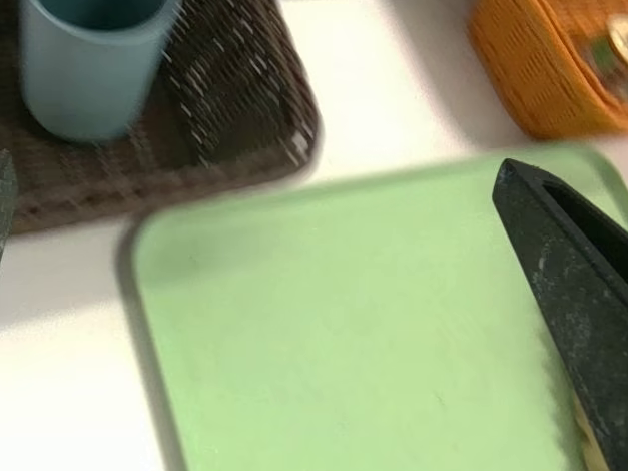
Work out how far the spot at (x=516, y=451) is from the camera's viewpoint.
~40.2 cm
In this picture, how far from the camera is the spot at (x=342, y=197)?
~42.8 cm
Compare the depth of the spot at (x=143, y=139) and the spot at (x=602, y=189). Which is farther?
the spot at (x=602, y=189)
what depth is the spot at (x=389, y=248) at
~42.7 cm
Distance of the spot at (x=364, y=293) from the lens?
~40.5 cm
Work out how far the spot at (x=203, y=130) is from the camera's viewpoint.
~37.7 cm
